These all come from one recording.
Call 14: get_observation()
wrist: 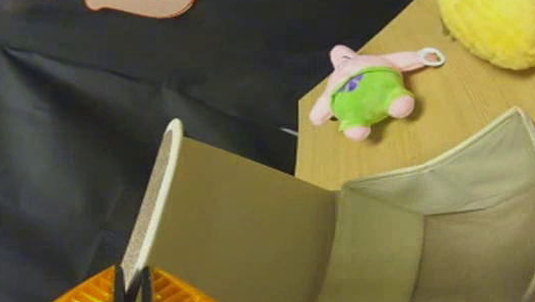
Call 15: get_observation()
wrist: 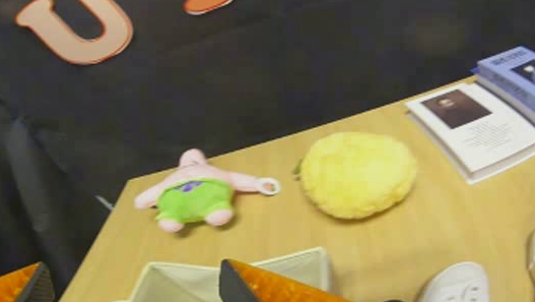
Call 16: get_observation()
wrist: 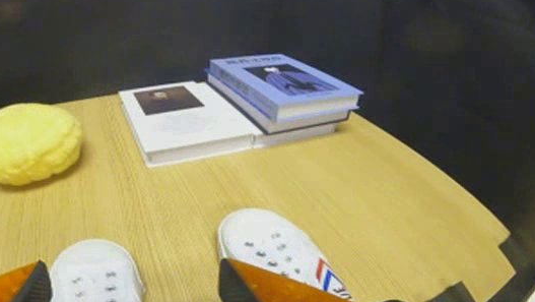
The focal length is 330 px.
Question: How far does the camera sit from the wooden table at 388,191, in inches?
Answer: about 17.1 inches

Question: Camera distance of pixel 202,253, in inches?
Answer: about 12.3 inches

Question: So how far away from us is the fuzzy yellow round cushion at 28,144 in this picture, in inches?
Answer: about 12.7 inches

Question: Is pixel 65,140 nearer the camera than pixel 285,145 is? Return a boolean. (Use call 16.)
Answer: true

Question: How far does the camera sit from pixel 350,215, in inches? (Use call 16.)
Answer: about 15.2 inches

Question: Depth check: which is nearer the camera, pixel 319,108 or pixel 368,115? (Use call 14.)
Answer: pixel 368,115

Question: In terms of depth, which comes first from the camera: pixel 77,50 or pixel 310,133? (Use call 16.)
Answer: pixel 310,133

